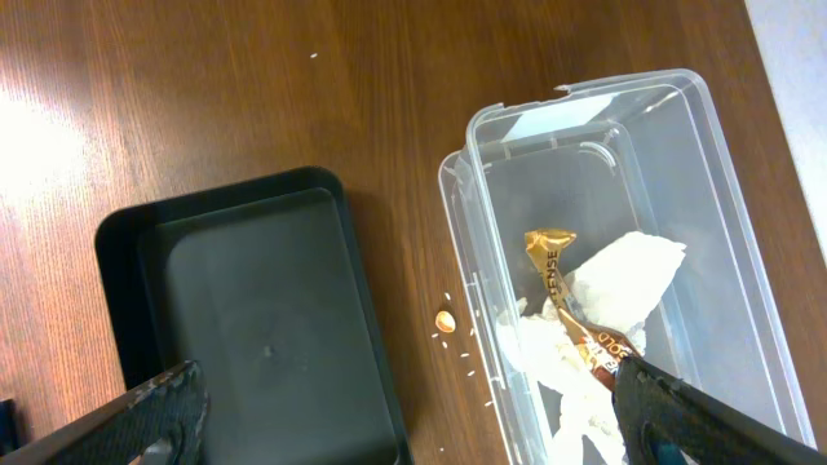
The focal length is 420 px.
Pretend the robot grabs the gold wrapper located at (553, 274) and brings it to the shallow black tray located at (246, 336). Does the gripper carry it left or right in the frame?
left

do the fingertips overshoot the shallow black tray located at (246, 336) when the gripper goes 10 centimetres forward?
no

